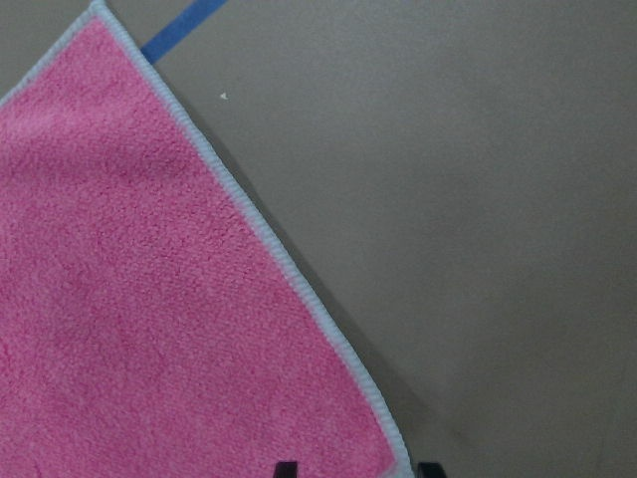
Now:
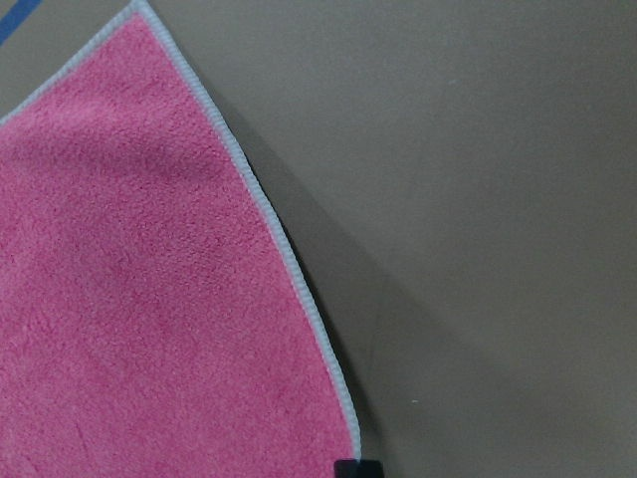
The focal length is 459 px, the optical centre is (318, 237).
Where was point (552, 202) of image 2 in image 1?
out of view
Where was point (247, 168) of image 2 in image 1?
moved
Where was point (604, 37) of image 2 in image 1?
out of view
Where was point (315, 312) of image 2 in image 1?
moved
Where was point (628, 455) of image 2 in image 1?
out of view
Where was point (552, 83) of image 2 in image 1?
out of view
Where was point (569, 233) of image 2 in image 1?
out of view
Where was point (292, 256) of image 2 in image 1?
moved
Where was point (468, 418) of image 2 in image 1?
out of view
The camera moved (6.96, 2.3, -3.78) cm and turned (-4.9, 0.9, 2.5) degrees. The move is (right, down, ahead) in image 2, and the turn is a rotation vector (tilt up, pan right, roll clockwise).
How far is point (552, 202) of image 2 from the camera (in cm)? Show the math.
In image 1: out of view, so can't triangulate
Depth by eye: about 17.9 cm
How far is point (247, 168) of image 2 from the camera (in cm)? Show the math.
In image 1: it moved, so can't triangulate
Depth by eye: about 20.5 cm
